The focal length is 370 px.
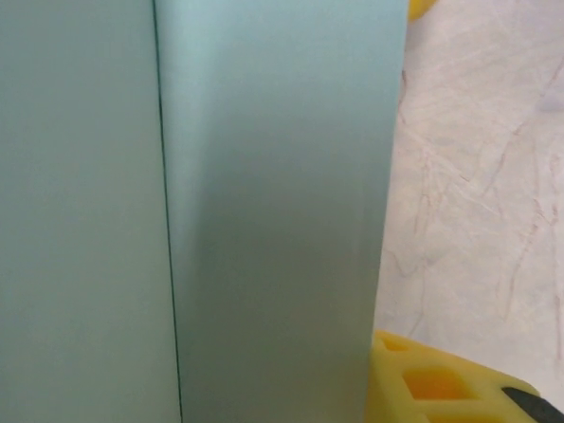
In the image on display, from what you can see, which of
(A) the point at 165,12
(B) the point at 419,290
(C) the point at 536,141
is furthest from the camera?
(B) the point at 419,290

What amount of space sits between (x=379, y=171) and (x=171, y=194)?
1.36 inches

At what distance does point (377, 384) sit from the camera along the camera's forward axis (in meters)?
0.065

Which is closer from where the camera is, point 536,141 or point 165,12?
point 165,12

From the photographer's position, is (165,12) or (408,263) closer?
(165,12)

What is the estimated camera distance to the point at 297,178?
0.205 feet

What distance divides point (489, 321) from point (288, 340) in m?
0.122

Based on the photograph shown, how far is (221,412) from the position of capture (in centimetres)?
7.1

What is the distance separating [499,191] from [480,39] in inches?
2.60

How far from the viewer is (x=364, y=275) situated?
0.214 feet

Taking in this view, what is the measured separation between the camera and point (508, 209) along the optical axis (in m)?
0.152

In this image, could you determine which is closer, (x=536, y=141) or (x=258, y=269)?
(x=258, y=269)

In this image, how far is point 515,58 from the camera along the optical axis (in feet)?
0.501

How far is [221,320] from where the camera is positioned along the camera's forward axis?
67 millimetres

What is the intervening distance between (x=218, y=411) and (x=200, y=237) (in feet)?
0.114

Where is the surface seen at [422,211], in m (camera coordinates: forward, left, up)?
(0.171, -0.064, 0.000)

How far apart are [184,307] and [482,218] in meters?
0.137

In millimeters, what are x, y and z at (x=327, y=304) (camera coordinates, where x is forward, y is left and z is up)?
(67, -8, -17)

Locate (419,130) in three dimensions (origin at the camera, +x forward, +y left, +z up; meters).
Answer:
(0.174, -0.064, 0.038)

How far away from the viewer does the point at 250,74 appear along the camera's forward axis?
0.189ft

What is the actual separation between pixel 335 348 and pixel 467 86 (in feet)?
0.468

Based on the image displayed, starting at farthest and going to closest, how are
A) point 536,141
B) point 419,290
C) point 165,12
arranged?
point 419,290 > point 536,141 > point 165,12

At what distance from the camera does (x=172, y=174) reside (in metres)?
0.060
